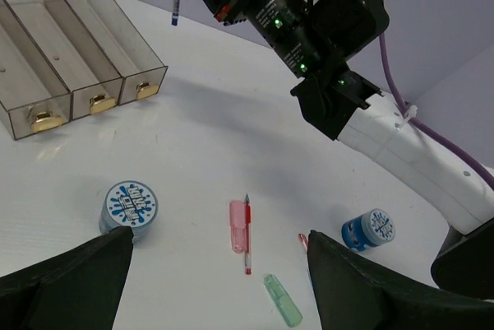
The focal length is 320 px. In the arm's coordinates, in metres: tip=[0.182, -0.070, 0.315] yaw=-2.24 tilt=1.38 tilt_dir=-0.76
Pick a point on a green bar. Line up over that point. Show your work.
Green bar: pixel (292, 316)
Where the gripper would land: (113, 315)
Gap right in the image ≈ 0.257 m
Gap up in the image ≈ 0.016 m
Image right, in the arm's axes = (cos(yaw), sin(yaw)) = (cos(-2.24), sin(-2.24)) = (-0.620, -0.784)
Image up, in the arm's axes = (-sin(yaw), cos(yaw)) = (0.784, -0.620)
Move = gap right × image right + gap up × image up = 0.257 × (-0.620, -0.784) + 0.016 × (0.784, -0.620) = (-0.147, -0.211) m
Target = tip + move = (0.182, -0.070) + (-0.147, -0.211) = (0.035, -0.281) m
Length of the move = √((-0.147)² + (-0.211)²) = 0.257 m
Already lined up (within 0.02 m)? 0.257 ≥ 0.02, so no
